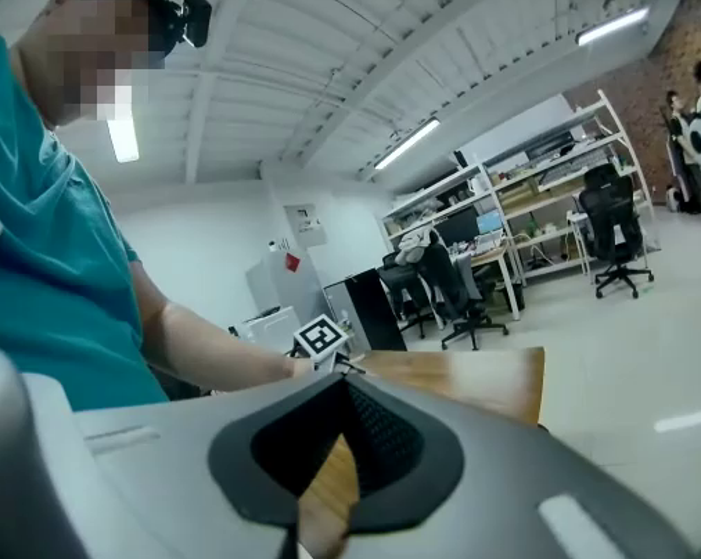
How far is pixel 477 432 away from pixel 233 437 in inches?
3.00

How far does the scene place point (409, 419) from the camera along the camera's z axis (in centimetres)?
6.4

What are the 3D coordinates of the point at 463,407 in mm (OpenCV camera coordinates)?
(43, 50, 69)

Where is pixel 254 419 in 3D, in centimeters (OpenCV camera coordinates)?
(-3.2, 4.8, 6.0)

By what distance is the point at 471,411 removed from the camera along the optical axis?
6.5 centimetres

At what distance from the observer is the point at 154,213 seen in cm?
195.1

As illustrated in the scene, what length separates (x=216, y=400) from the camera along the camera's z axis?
0.066m

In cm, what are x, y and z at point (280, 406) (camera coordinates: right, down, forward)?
(-2.6, 4.7, 6.9)

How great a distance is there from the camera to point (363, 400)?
0.087 m

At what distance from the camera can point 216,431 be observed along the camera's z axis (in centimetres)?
5.1

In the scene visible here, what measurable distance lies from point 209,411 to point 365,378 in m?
0.069

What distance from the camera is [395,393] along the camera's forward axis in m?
0.083

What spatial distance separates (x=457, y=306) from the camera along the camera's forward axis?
1756 millimetres

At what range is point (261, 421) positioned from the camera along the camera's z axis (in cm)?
5.9
